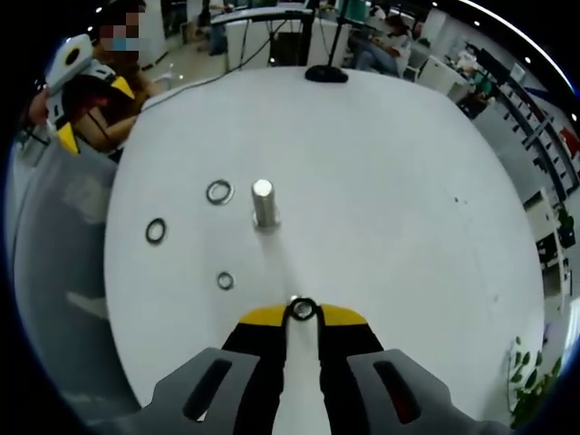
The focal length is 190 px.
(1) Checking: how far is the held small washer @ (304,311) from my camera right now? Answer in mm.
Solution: 126 mm
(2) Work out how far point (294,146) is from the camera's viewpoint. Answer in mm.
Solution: 267 mm
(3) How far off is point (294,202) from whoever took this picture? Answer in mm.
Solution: 229 mm
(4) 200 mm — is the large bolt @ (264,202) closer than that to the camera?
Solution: Yes
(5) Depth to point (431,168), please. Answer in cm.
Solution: 29 cm
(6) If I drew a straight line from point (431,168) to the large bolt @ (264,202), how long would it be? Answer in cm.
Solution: 33 cm
